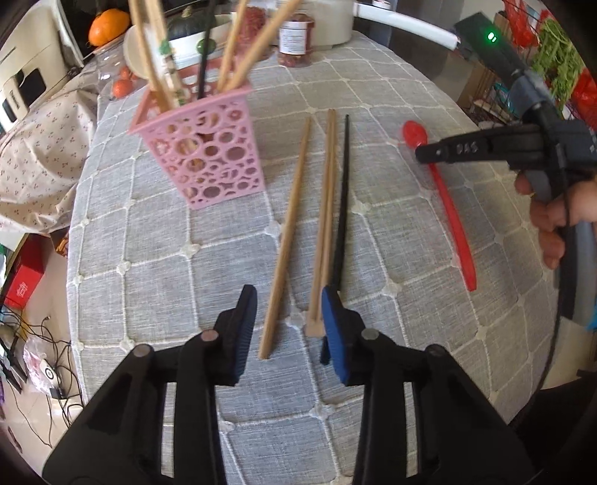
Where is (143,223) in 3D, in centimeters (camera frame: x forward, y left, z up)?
(18.5, 13.6, 1.1)

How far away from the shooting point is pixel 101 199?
0.200 metres

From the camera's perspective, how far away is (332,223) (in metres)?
0.178

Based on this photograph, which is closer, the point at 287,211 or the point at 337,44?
the point at 287,211

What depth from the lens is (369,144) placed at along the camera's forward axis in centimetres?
21.6

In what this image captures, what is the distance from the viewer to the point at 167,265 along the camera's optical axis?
169 mm

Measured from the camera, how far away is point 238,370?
0.235ft

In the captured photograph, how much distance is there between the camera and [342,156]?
0.687 ft

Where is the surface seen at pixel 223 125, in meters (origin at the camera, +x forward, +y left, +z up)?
(0.123, 0.039, 0.066)

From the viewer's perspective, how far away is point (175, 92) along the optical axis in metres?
0.131

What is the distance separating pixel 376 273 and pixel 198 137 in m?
0.155

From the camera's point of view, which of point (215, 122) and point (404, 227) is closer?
point (215, 122)

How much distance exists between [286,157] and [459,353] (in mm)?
234

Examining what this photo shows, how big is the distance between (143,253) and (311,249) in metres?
0.145

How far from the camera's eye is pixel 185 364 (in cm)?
6.3

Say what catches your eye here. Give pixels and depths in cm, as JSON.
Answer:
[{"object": "pink perforated plastic holder", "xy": [209, 153], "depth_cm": 14.1}, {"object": "loose wooden chopsticks", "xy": [289, 239], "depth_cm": 17.1}]

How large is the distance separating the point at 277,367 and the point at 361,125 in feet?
0.819

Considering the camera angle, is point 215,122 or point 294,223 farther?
point 294,223
